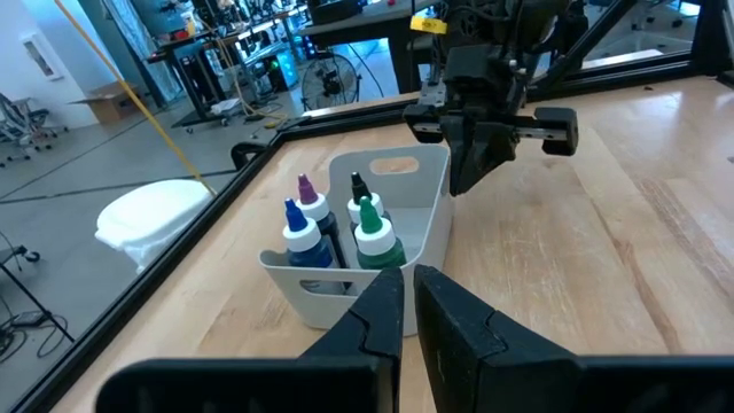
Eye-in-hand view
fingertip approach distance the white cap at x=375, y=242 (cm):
14.2
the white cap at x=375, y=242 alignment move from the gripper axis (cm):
left by 0.7, then down by 5.5
